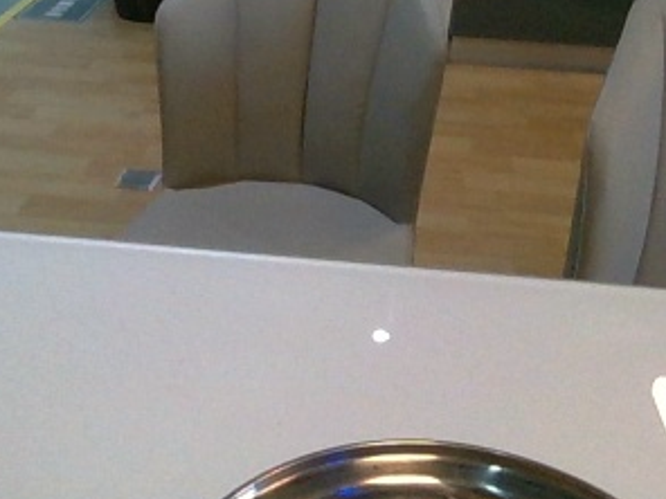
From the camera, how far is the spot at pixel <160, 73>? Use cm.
about 151.8 cm
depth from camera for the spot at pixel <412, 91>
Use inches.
about 56.7 in
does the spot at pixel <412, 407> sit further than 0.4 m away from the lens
yep
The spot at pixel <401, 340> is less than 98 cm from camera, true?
yep
